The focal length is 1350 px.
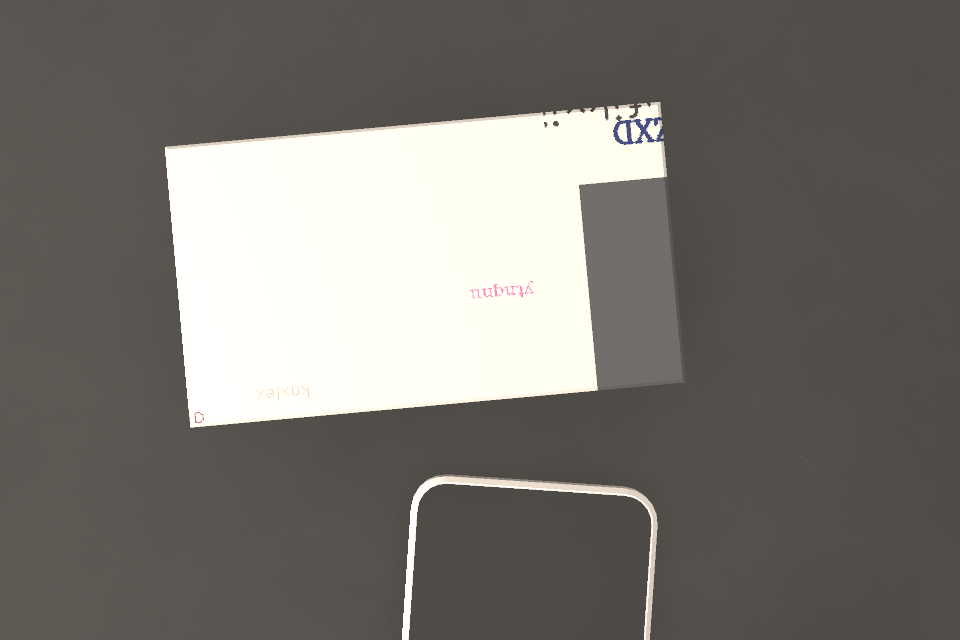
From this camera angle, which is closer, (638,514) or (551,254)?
(551,254)

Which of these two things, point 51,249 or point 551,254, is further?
point 51,249

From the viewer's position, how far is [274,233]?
323 mm

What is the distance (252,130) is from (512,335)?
12.5 centimetres

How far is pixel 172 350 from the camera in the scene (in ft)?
1.318

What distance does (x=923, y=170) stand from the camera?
40.2 cm

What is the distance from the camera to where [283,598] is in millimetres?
402

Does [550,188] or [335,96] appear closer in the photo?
[550,188]

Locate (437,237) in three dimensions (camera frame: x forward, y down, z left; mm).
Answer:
(323, -20, 10)

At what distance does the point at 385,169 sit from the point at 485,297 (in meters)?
0.039

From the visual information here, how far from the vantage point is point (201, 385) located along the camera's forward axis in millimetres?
323

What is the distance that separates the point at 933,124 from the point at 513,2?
0.429ft

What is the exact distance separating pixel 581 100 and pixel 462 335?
111mm

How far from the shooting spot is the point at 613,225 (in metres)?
0.323

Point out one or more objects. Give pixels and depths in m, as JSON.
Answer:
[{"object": "box", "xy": [425, 264], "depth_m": 0.323}]

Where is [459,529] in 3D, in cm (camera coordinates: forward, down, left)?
(39.3, 6.1, 0.6)

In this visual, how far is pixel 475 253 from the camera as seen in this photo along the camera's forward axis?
1.059 ft

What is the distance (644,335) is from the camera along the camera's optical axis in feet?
1.059
